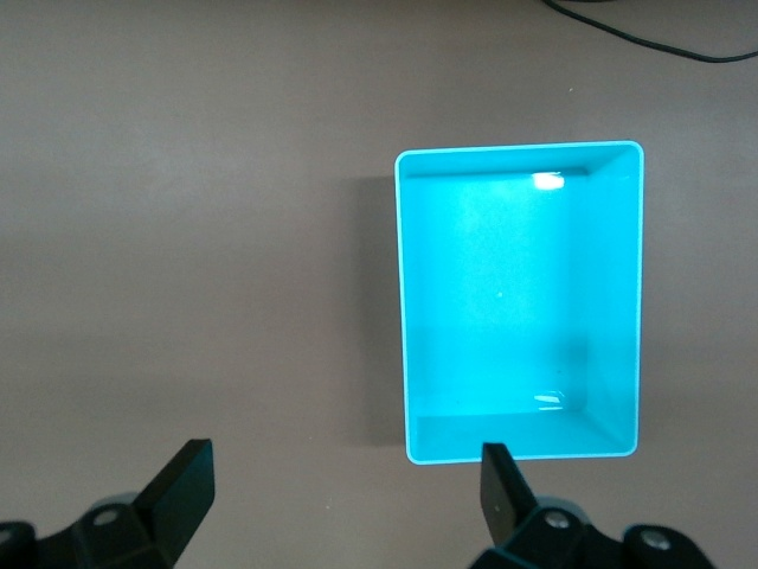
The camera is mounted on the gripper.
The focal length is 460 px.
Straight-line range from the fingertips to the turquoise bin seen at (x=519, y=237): 43.1 cm.
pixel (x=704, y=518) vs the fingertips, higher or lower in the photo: Lower.
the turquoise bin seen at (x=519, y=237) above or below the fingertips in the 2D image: Above.
